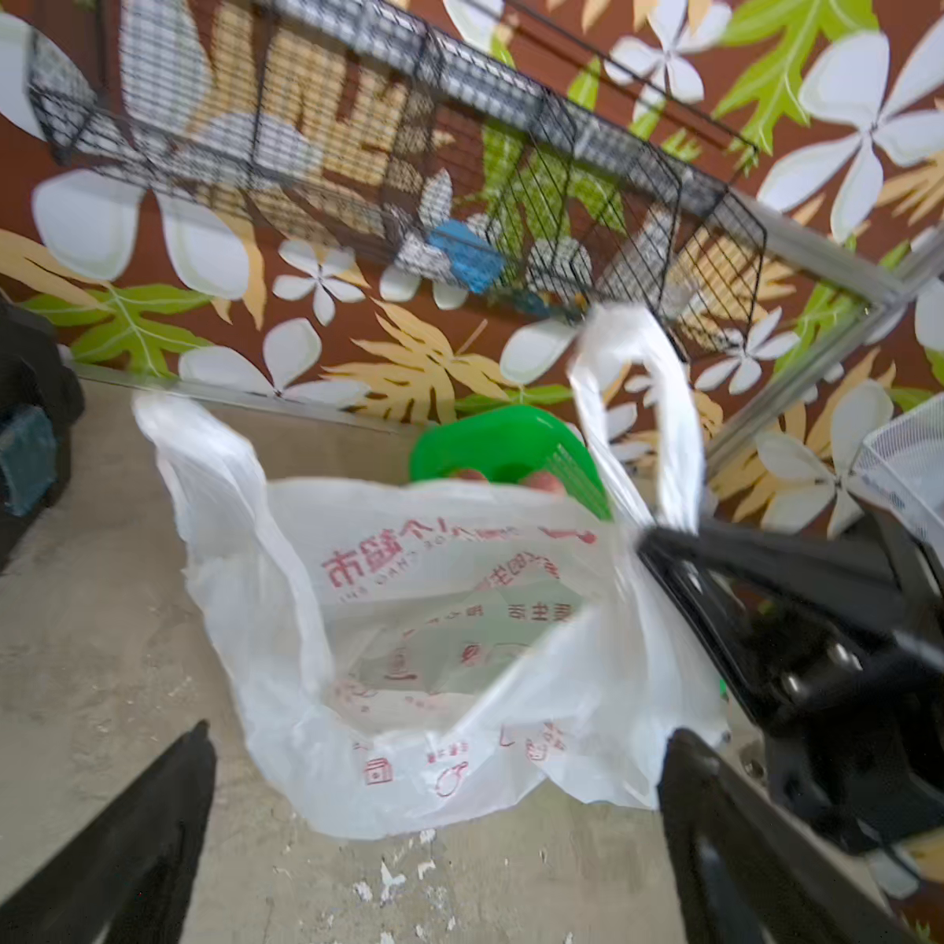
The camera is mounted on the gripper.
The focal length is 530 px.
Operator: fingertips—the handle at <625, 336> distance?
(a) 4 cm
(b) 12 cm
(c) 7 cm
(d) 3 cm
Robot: b
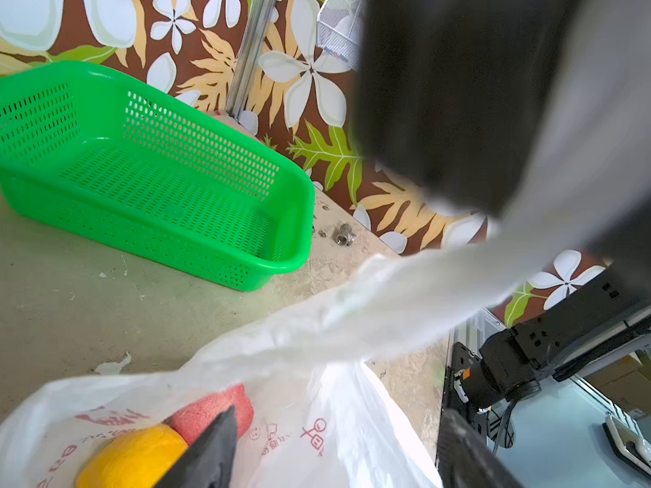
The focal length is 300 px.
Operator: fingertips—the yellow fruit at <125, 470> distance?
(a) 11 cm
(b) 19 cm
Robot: b
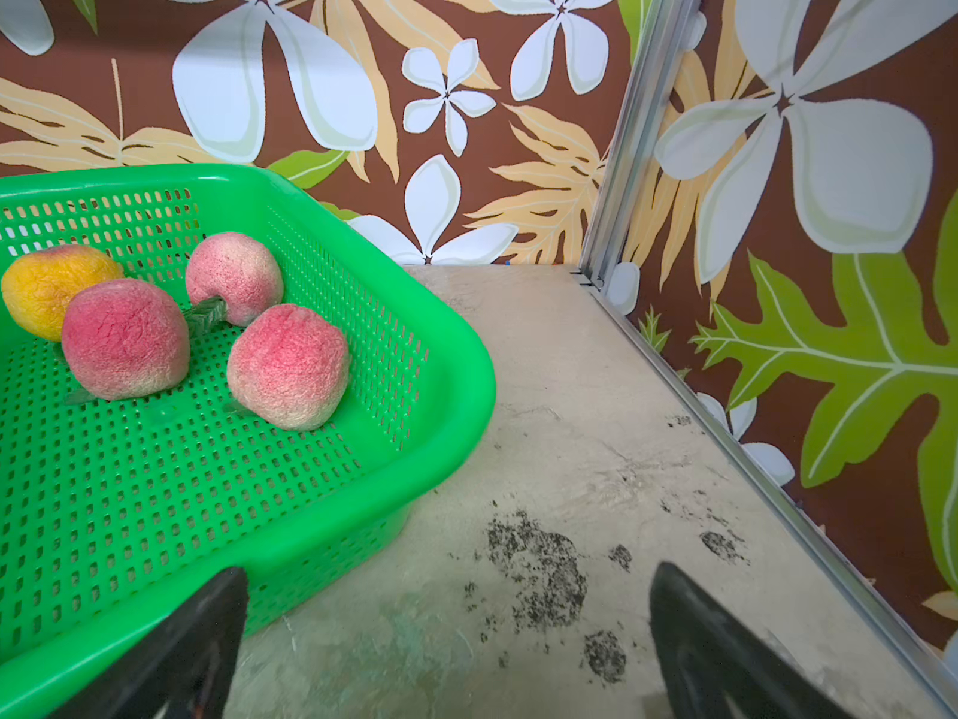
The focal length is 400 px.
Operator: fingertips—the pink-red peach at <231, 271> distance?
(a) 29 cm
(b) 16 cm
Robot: a
